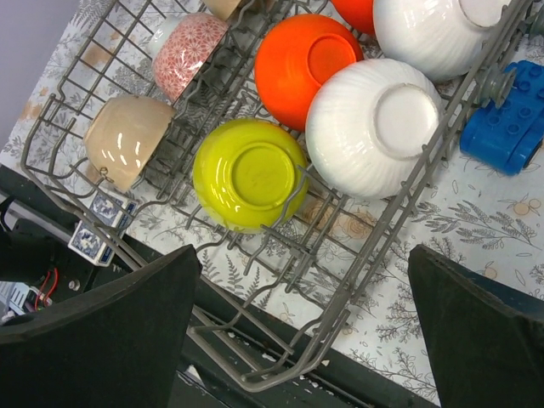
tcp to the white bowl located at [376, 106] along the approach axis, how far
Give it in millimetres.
139 mm
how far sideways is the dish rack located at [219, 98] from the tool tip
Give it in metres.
Left by 0.105 m
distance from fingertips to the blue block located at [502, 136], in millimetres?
226 mm
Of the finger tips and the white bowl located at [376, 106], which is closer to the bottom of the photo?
The finger tips
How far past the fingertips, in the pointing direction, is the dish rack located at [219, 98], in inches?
12.5 in
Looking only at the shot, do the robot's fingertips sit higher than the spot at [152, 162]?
No
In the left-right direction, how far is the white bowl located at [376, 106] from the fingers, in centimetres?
Right by 5.2 cm
